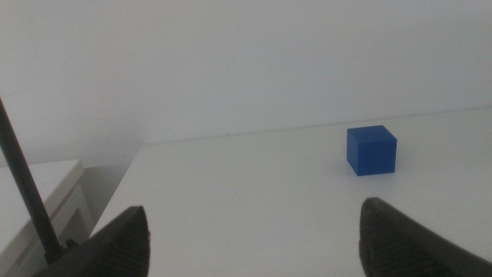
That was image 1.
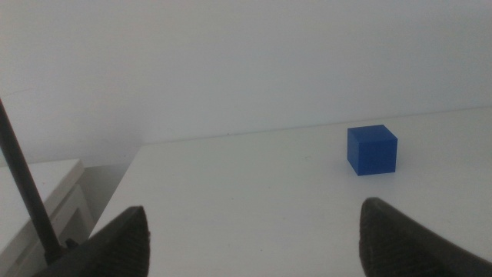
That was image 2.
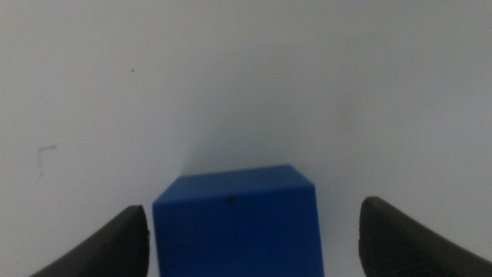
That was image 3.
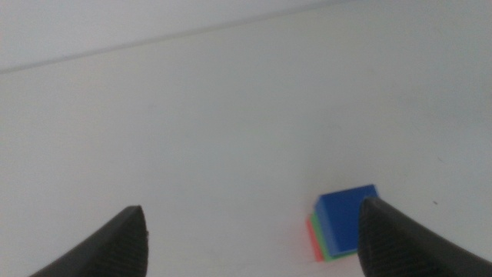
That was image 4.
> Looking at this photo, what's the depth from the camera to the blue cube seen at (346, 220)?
12.0 in
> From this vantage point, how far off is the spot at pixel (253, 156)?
19.3 in
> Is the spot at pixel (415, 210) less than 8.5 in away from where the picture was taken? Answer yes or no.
No
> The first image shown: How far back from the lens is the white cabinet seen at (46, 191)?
20.6 in
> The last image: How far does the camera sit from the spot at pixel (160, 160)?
19.4 in
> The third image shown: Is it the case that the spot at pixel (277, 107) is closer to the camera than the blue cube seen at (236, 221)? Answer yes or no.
No
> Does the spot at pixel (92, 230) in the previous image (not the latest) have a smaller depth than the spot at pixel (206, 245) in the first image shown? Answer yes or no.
Yes
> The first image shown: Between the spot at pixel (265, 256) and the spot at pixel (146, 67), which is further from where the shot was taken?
The spot at pixel (146, 67)
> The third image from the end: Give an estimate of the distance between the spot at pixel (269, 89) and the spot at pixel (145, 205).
11.4 in
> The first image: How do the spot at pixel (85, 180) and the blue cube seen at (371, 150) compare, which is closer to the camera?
The blue cube seen at (371, 150)
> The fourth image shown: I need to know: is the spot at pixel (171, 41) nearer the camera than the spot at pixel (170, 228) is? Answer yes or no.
No
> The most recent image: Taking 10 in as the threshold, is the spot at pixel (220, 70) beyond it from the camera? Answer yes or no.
Yes
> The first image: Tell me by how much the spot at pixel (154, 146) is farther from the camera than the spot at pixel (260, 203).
8.2 in
